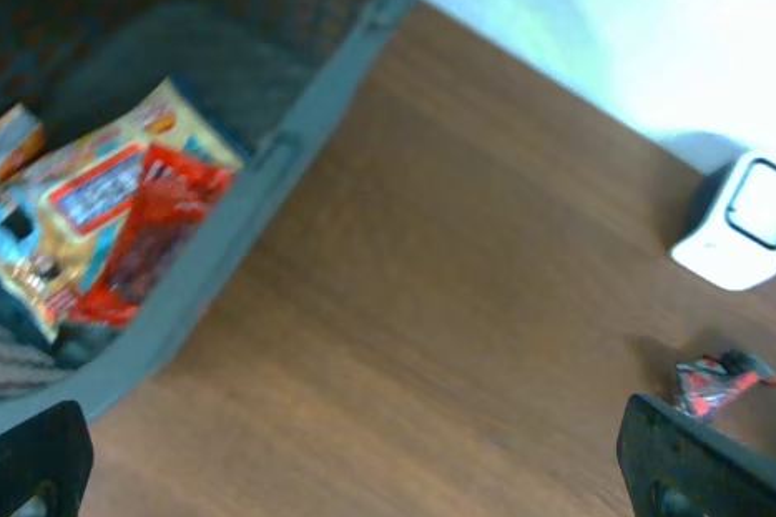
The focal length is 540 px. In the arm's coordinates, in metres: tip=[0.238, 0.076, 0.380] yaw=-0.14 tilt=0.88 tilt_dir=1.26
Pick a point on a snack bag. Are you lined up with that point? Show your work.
Snack bag: pixel (42, 225)
Spot straight below the gripper: (260, 458)
Gap right in the picture ≈ -0.179 m
Gap up in the picture ≈ 0.161 m
Picture right, in the arm's axes = (cos(yaw), sin(yaw)) = (cos(-0.14), sin(-0.14)) = (0.990, -0.140)
Picture up, in the arm's axes = (-sin(yaw), cos(yaw)) = (0.140, 0.990)
Move = gap right × picture right + gap up × picture up = -0.179 × (0.990, -0.140) + 0.161 × (0.140, 0.990) = (-0.155, 0.184) m
Target = tip + move = (0.238, 0.076) + (-0.155, 0.184) = (0.083, 0.260) m
Length of the move = √((-0.155)² + 0.184²) = 0.241 m
Lined up (within 0.02 m)? 0.241 ≥ 0.02, so no
